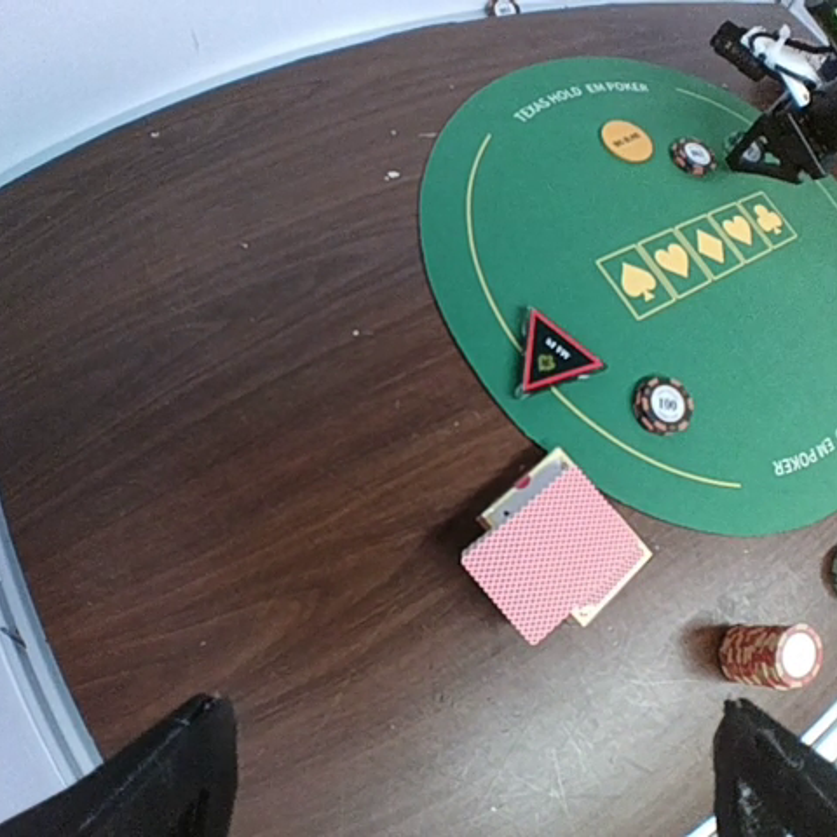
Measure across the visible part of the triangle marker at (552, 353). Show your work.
Physical size: about 5.1 cm
Opposite edges: (523, 350), (596, 358)
Size in pixels = sqrt((596 - 523)^2 + (358 - 350)^2) = 73 px
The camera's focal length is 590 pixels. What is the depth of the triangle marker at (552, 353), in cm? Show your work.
Distance = focal length * physical size / size in pixels = 590 * 5.1 / 73 = 41.2 cm
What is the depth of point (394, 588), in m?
0.339
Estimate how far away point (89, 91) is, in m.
0.378
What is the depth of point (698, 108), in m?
0.508
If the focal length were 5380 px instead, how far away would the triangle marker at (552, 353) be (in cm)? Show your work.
Distance = focal length * physical size / size in pixels = 5380 * 5.1 / 73 = 375.9 cm
